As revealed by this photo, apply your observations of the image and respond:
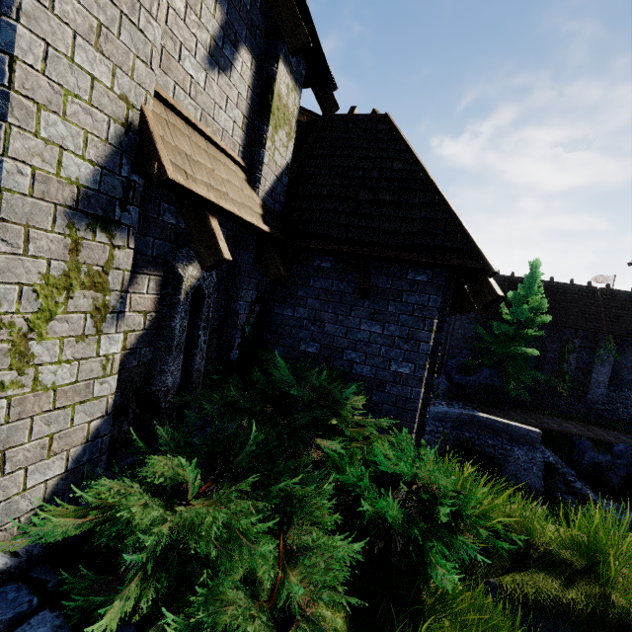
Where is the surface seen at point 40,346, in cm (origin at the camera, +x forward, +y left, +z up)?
(221, 192, -21)

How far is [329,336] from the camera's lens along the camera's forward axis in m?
5.43

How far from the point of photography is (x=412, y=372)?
5.04 meters

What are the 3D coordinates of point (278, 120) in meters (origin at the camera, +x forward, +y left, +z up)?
(4.76, 0.56, 2.94)

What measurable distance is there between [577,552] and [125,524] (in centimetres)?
630

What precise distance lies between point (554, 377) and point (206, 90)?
87.6 feet

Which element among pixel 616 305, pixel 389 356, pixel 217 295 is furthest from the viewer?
pixel 616 305

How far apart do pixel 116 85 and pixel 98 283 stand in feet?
4.93

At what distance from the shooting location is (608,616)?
12.5ft

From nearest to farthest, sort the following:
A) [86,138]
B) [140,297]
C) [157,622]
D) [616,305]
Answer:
1. [157,622]
2. [86,138]
3. [140,297]
4. [616,305]

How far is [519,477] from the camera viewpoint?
47.4ft

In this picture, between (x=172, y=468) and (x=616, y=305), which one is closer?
(x=172, y=468)

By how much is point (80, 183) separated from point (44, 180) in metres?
0.23

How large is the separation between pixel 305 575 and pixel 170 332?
8.58ft

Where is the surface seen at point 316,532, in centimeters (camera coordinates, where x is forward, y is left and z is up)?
(271, 0, -186)

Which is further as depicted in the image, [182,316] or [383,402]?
[383,402]

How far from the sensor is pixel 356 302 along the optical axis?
528cm

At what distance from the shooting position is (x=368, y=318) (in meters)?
5.23

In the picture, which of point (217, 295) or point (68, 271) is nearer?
point (68, 271)

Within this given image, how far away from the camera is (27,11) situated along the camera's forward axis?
5.98ft

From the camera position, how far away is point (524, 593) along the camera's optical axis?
13.5ft

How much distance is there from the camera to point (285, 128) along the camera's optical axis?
5.01 metres

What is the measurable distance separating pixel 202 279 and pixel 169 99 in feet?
6.02
